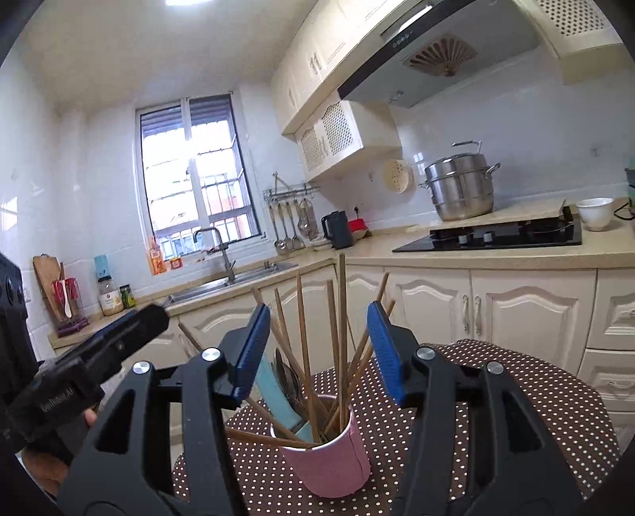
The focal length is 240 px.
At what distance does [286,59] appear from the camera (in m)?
1.411

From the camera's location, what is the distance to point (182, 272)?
148.5cm

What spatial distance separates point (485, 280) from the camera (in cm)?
57.9

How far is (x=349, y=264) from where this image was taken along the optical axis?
1.210m

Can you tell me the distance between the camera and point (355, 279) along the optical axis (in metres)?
1.201

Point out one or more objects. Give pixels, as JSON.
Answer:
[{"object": "wooden chopsticks", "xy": [341, 329]}, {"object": "dotted tablecloth", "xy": [559, 410]}]

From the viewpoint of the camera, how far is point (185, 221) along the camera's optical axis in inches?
63.48

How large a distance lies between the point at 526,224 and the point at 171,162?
217.7cm

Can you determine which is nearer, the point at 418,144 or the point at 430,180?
the point at 430,180

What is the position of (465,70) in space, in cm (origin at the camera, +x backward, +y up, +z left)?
(-77.5, 82.7, -69.0)

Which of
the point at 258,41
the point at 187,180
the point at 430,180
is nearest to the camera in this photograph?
the point at 430,180

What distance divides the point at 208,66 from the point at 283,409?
2.032 meters

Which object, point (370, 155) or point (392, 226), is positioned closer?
point (370, 155)

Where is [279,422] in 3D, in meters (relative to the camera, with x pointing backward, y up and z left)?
(-0.183, -0.167, 0.037)

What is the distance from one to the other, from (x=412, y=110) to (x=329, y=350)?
1.479m

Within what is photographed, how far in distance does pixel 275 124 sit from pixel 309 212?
789 millimetres

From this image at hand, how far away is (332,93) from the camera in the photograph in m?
1.304

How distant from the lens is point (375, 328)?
104 millimetres
